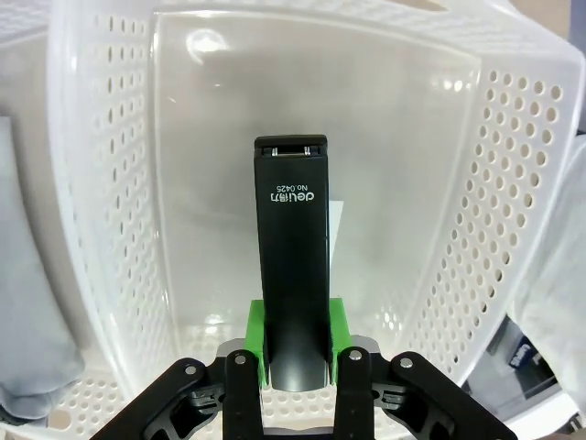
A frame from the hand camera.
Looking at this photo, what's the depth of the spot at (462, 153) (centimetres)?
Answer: 19.1 centimetres.
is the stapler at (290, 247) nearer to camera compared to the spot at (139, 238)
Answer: Yes.
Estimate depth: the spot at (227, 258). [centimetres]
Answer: 19.8 centimetres.
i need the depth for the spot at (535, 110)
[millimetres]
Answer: 133 millimetres.
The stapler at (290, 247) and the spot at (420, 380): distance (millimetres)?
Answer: 70 millimetres.
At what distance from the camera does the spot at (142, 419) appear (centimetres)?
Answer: 7.8 centimetres.
